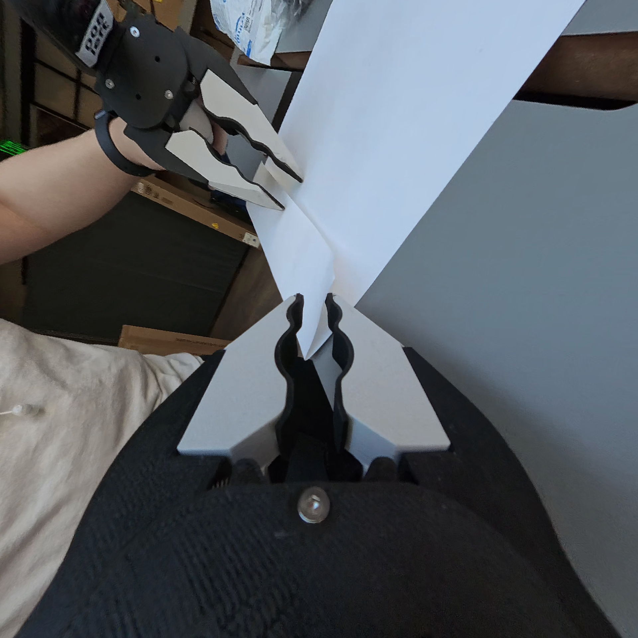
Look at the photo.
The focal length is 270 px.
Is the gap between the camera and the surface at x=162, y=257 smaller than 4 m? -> Yes.
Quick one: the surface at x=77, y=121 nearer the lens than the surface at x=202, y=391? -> No.
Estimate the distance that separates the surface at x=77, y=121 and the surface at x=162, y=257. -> They're about 2.688 m apart.
